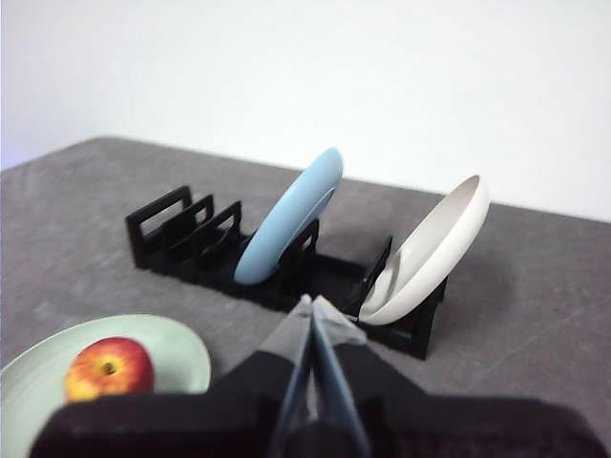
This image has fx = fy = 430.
Camera-to-spot at pixel (x=518, y=202) range? A rough figure will do.
Answer: 77 centimetres
I want to know how far the spot at pixel (x=465, y=367) is from the camera. A rough figure will do.
Answer: 45 centimetres
Which is closer: the spot at pixel (x=514, y=109), the spot at pixel (x=56, y=129)?
Answer: the spot at pixel (x=514, y=109)
